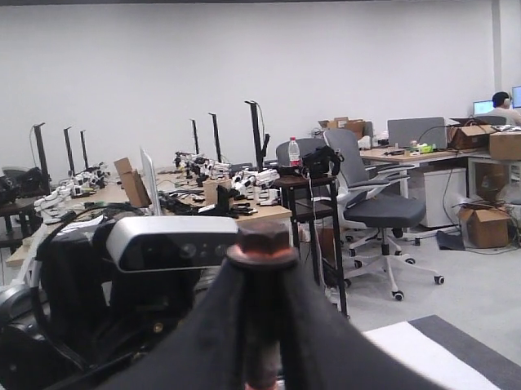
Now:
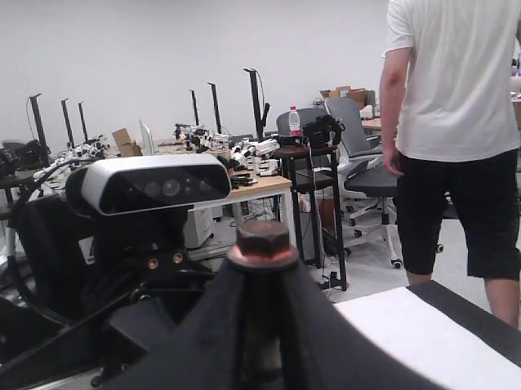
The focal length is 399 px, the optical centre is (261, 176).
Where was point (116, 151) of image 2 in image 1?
[116, 178]
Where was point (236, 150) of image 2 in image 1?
[236, 180]
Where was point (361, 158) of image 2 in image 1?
[360, 188]
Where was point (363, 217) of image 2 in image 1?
[363, 247]
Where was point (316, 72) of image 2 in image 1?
[315, 103]
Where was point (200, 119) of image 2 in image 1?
[200, 148]
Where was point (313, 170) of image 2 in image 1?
[313, 200]
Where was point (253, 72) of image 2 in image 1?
[254, 104]
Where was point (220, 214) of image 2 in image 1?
hidden
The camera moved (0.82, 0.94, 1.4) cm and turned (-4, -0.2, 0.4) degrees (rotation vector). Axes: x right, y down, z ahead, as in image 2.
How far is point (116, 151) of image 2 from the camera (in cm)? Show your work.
In image 1: (116, 178)
Lens distortion: small
Corrected for the turn = (116, 178) rotated by (4, 0.2, -0.4) degrees = (117, 151)
Shift in x = 117 - 116 = 1 px, too small to triangulate
Depth ≈ 352.7 cm
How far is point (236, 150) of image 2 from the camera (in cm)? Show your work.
In image 1: (236, 180)
Lens distortion: small
Corrected for the turn = (236, 180) rotated by (4, 0.2, -0.4) degrees = (237, 152)
Shift in y = 152 - 150 = 2 px, too small to triangulate
Depth ≈ 212.5 cm
